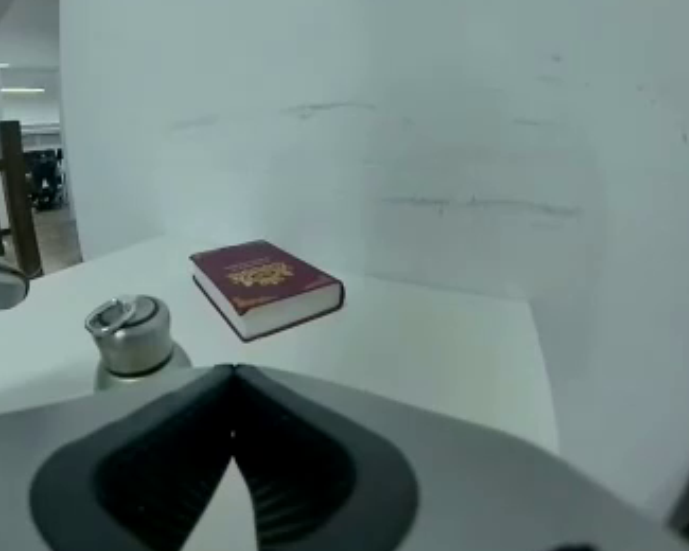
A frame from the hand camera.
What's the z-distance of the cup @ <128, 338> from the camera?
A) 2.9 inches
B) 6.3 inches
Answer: B
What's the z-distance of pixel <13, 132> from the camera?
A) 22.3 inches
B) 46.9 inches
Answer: B
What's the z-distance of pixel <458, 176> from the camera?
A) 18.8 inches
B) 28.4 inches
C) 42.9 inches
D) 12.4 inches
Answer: A
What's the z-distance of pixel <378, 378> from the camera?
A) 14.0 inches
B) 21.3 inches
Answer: A
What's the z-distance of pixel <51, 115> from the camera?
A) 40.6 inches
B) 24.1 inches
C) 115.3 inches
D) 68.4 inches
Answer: C
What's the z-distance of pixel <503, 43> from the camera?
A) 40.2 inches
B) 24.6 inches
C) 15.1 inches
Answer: C
